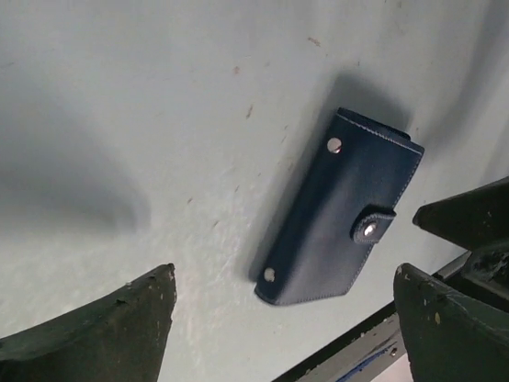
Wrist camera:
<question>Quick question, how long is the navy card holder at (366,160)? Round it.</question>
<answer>10 cm.</answer>
